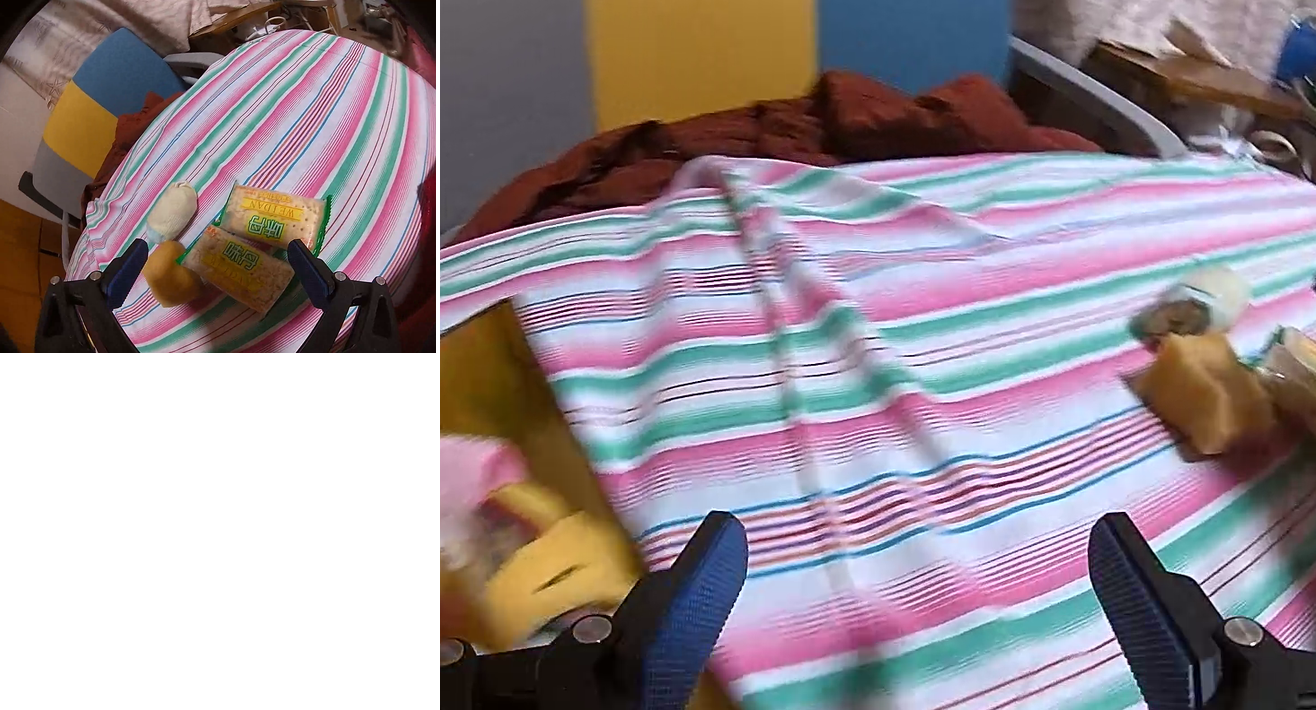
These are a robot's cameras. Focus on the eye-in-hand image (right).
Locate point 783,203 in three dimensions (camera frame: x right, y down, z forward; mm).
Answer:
(-70, -111, 394)

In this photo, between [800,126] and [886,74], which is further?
[886,74]

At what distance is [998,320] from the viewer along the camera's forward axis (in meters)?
0.327

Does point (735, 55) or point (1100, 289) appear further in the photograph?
point (735, 55)

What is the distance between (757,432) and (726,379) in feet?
0.129

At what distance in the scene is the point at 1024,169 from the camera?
463 mm

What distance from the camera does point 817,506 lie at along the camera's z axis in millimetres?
229

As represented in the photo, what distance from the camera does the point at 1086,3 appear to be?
85.4 centimetres

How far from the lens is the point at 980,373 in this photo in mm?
294

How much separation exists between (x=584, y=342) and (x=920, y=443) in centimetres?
20.9

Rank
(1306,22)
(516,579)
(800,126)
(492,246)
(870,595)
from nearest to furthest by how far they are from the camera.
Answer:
(516,579)
(870,595)
(492,246)
(800,126)
(1306,22)

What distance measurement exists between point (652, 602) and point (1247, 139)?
1324 mm

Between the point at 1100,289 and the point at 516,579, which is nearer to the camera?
the point at 516,579

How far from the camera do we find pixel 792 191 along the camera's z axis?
1.366 ft

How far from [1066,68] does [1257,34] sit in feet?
3.094

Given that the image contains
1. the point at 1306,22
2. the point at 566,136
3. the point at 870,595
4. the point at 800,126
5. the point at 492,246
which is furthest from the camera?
the point at 1306,22

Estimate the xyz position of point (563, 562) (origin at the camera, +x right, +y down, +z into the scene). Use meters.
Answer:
(-0.110, 0.071, 0.159)

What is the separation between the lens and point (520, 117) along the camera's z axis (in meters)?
0.736

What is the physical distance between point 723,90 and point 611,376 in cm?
71.0

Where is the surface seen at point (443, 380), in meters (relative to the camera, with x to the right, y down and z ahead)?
(-0.239, 0.013, 0.234)

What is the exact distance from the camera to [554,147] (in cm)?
78.3

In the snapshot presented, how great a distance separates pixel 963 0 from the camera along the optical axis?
2.785 ft

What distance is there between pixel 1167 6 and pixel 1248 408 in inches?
44.10
